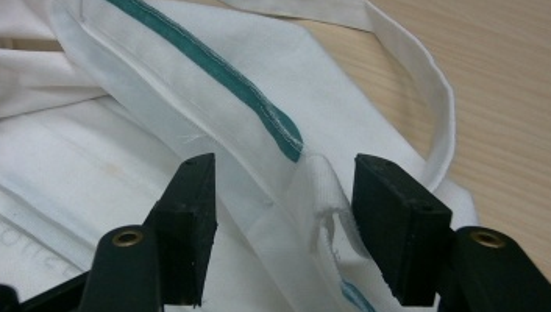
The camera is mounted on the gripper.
range to point (428, 297) ... 0.08 meters
distance between point (359, 38) and point (364, 81) ... 0.05 meters
camera-nearest of point (545, 211) and point (391, 2) ... point (545, 211)
depth at point (459, 166) ... 0.23 meters
